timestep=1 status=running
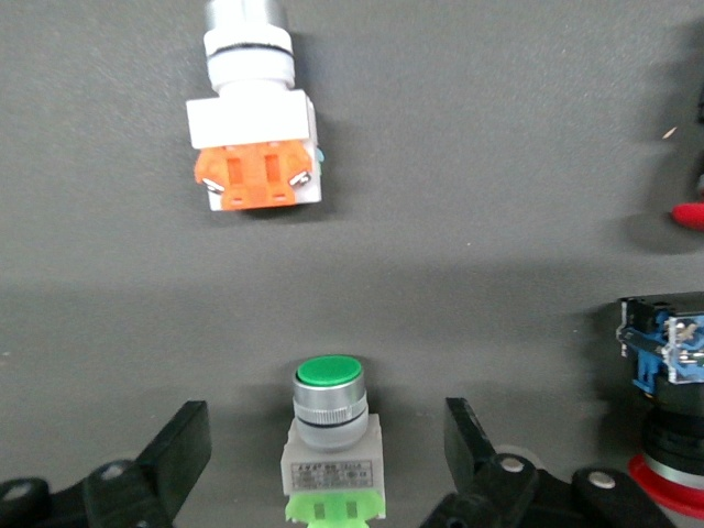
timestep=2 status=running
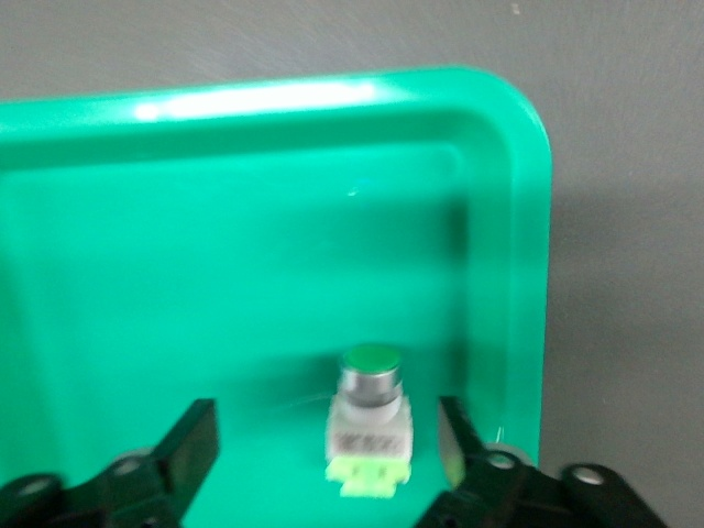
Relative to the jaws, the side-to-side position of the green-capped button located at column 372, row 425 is 2 centimeters to the right.
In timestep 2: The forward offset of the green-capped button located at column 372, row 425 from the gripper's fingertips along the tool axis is 2 centimeters.
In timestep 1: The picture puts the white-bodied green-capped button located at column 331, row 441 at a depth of 15 centimeters.
